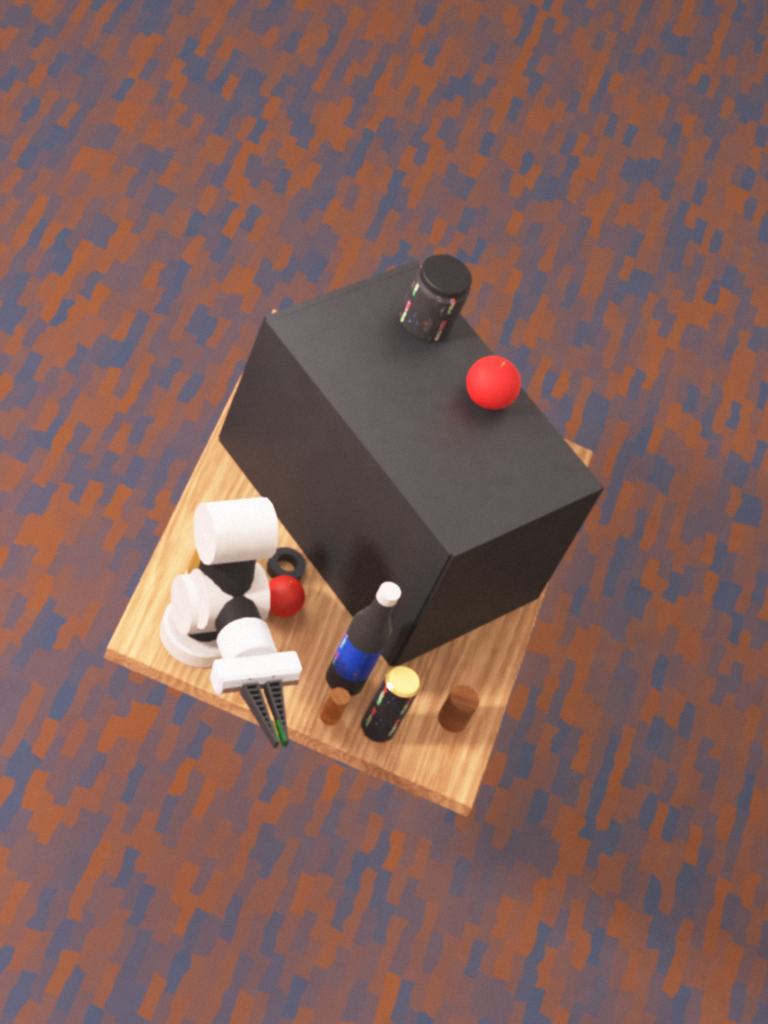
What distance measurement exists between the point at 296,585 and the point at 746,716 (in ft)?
4.757

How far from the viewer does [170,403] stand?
15.699 feet

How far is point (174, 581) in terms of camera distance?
348.0 cm

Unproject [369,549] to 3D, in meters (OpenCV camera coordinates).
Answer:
(-0.021, 0.055, 3.557)

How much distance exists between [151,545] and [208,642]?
1.078m

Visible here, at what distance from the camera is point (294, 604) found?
3582 mm

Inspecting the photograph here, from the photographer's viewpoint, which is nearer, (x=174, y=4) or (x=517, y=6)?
(x=174, y=4)

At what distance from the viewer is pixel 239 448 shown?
374.6 cm

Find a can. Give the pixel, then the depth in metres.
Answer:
(390, 704), 3.453 metres

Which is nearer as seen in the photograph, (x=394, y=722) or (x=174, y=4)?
(x=394, y=722)

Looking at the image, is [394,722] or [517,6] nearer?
[394,722]

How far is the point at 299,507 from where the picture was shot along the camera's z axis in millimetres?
3668

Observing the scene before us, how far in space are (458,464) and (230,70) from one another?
216.1 centimetres

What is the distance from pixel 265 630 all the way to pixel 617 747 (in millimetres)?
1391

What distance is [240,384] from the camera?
3680 mm

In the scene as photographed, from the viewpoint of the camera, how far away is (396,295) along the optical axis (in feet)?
12.055

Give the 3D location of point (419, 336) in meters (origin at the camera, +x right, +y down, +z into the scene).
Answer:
(0.053, -0.262, 3.625)

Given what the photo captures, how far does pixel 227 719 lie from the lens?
172.51 inches
